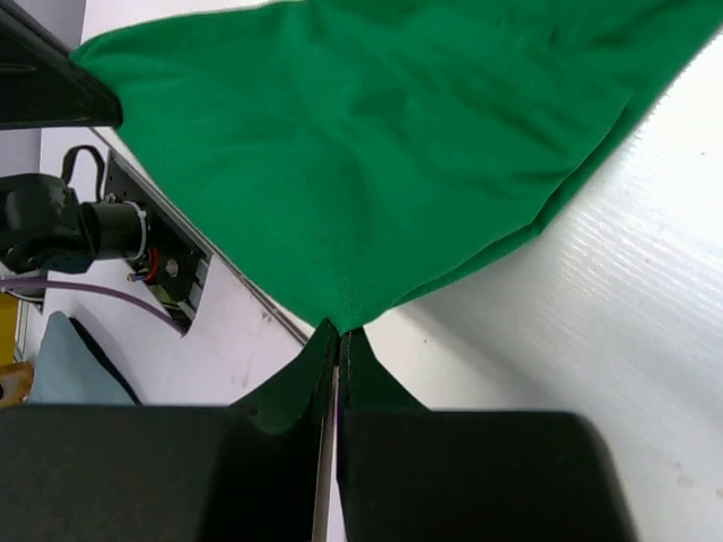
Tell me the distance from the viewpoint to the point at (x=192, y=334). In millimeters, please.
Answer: It's roughly 472 mm from the lens.
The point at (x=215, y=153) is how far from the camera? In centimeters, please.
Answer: Roughly 19.4 cm from the viewpoint.
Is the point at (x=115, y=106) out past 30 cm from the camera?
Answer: No
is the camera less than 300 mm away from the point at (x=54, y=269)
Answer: No
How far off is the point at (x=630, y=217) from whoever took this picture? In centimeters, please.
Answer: It's 22.0 cm away.
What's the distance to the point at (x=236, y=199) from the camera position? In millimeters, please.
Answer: Approximately 183 mm.
